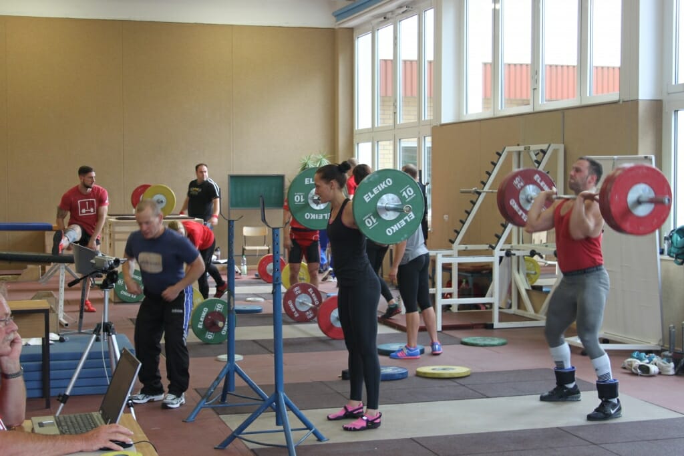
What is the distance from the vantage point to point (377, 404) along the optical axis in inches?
167

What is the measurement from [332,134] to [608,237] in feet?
24.8

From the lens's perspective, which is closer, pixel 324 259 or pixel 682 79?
pixel 682 79

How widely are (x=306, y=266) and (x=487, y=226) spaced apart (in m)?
2.04

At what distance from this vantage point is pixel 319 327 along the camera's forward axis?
270 inches

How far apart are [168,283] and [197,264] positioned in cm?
21

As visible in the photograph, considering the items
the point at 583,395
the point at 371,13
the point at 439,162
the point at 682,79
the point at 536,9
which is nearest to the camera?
the point at 583,395

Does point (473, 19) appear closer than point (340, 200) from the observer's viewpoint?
No

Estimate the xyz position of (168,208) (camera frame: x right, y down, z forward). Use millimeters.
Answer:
(-1867, -205, 8781)

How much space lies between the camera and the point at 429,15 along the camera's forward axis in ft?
35.1

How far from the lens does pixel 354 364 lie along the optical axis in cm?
429

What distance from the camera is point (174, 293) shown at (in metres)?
4.57

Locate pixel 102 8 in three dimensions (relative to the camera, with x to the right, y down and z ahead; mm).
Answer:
(-3562, -3264, 12125)

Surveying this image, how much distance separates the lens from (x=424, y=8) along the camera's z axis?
10695 millimetres

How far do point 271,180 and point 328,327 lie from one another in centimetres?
666

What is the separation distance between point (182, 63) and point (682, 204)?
8247 millimetres

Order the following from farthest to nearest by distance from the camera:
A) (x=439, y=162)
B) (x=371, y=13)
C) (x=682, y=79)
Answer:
(x=371, y=13) → (x=439, y=162) → (x=682, y=79)

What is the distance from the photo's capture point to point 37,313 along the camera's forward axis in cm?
517

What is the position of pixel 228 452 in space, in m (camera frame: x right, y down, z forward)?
(-0.55, 1.08, 3.92)

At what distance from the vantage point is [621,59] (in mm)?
6855

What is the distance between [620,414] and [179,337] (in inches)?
98.3

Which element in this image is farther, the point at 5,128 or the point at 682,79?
the point at 5,128

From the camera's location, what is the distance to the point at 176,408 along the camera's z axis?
470 cm
